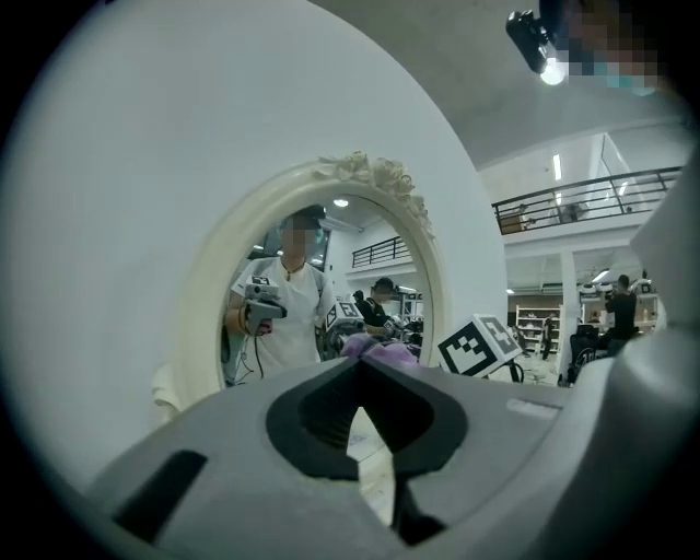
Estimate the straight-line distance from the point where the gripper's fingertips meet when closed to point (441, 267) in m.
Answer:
0.360

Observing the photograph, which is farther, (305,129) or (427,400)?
(305,129)

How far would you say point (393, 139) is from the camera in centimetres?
35.3

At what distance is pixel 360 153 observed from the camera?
248 millimetres

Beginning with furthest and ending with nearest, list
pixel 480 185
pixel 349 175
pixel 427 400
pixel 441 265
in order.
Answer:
1. pixel 480 185
2. pixel 441 265
3. pixel 349 175
4. pixel 427 400

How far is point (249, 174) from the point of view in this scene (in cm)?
17.3

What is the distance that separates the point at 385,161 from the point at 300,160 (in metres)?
0.162

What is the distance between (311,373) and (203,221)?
0.199 m

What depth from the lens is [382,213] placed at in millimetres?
357

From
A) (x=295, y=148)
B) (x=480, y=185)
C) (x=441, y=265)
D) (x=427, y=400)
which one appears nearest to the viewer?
(x=427, y=400)

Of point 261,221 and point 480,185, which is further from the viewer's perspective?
point 480,185

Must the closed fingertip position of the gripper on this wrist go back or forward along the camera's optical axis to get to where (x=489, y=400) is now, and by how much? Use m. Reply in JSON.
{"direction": "back", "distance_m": 0.064}

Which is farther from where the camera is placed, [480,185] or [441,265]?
[480,185]

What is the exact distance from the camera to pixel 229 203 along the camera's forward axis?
16.0 centimetres

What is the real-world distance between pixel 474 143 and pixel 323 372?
5.243m

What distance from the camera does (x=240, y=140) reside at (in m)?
0.161

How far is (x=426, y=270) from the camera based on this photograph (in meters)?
0.405

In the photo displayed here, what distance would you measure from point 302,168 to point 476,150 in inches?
201.53

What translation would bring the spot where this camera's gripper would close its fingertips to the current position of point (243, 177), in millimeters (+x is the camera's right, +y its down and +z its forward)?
(-149, -182, 59)

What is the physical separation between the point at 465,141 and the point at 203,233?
521.1cm

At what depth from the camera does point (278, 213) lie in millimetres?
199

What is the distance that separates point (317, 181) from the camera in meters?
0.222

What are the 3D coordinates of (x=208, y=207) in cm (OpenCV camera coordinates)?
(-17.0, -8.3, 14.7)

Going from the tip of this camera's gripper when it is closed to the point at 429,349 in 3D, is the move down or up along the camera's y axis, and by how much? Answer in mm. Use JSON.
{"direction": "down", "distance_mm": 140}

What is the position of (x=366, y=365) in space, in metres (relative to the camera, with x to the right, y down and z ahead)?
(0.008, 0.054, 0.094)

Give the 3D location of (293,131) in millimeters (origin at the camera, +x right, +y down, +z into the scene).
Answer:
(-96, -235, 205)

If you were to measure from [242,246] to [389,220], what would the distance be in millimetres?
309
